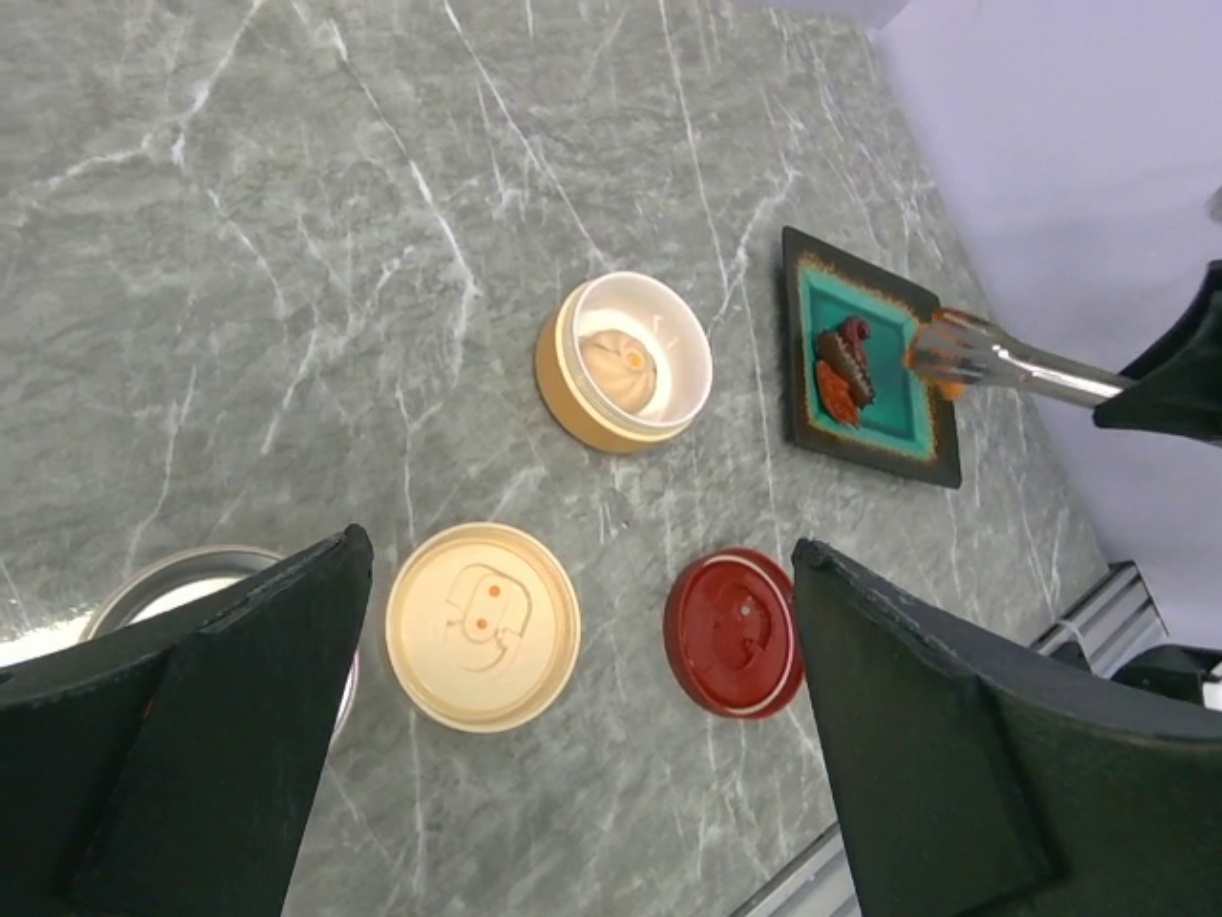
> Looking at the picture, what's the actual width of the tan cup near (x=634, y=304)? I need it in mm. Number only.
120
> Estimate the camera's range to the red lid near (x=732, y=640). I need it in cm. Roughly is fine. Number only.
52
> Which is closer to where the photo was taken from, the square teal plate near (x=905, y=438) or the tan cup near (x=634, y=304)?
tan cup
